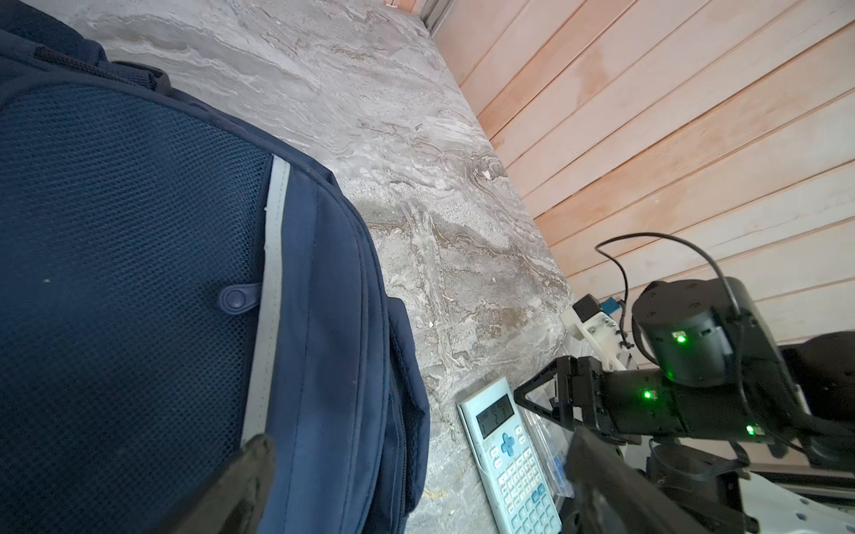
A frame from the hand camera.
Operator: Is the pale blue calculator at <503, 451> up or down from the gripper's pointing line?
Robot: Go down.
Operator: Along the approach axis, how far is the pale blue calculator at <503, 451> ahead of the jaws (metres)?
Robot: Around 0.142 metres forward.
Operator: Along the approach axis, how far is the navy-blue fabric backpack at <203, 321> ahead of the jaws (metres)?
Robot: Around 0.055 metres forward.
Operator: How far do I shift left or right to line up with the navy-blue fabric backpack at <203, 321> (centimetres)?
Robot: It's 9.9 centimetres left.
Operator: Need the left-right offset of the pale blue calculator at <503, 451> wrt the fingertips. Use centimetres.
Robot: 9.1 centimetres right, approximately.
